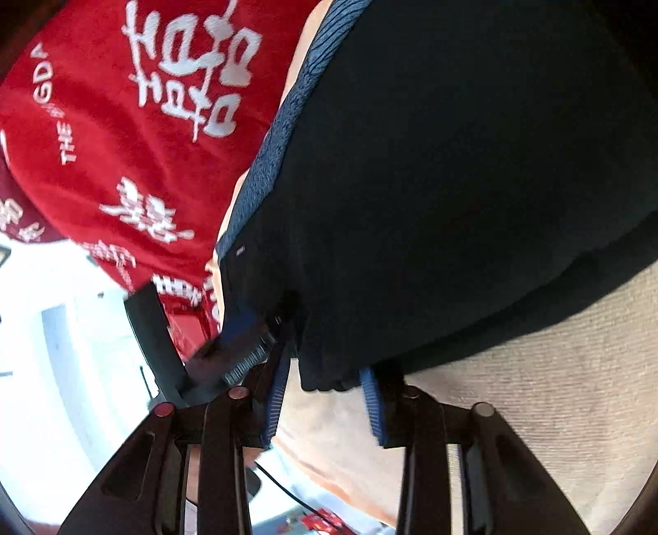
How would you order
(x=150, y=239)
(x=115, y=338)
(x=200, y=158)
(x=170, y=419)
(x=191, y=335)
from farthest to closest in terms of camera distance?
(x=115, y=338), (x=191, y=335), (x=150, y=239), (x=200, y=158), (x=170, y=419)

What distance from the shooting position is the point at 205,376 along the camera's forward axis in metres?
0.169

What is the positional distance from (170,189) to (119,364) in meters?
3.544

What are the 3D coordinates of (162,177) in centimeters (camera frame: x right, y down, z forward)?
(-24.9, -15.9, 31.0)

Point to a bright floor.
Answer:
[62, 371]

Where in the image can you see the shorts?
[452,185]

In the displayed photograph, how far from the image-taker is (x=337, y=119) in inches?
4.94

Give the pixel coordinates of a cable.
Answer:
(288,490)

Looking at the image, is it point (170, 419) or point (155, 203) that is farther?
point (155, 203)

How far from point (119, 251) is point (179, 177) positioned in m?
0.514

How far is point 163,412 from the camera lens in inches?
2.58

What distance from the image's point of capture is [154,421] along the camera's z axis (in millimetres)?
60

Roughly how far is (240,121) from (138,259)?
0.723m

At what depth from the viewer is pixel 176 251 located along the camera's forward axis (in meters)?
0.594

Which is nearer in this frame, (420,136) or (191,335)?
(420,136)

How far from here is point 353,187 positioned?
0.402ft

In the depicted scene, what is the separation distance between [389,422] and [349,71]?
0.552 ft

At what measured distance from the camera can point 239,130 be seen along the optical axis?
0.248 metres

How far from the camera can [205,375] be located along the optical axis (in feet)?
0.555

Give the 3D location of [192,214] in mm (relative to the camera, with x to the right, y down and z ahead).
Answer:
(-251, -126, 425)
